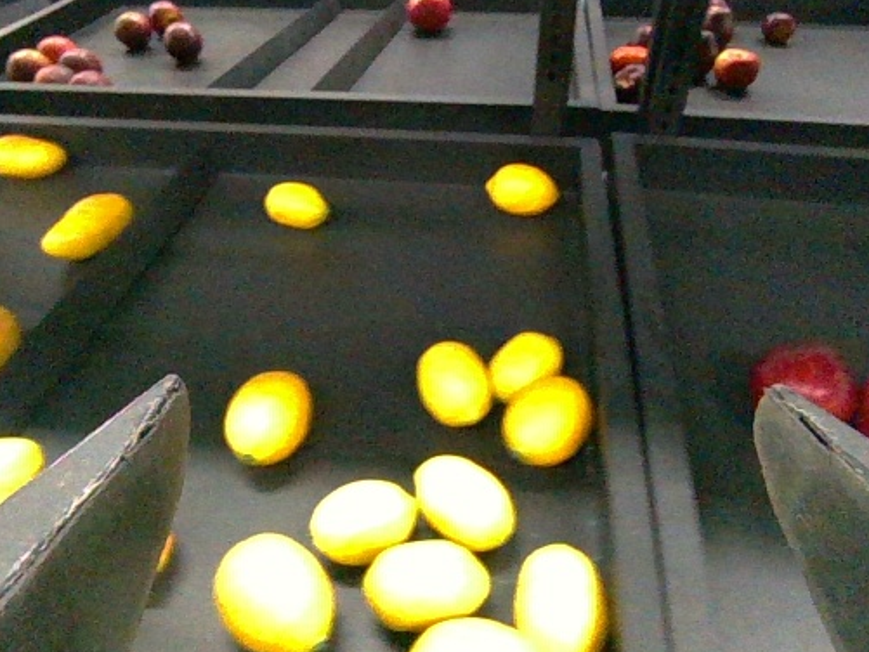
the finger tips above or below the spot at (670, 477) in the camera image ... above
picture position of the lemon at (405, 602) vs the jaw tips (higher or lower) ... lower
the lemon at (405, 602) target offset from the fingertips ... left 1 in; down 13 in; forward 7 in
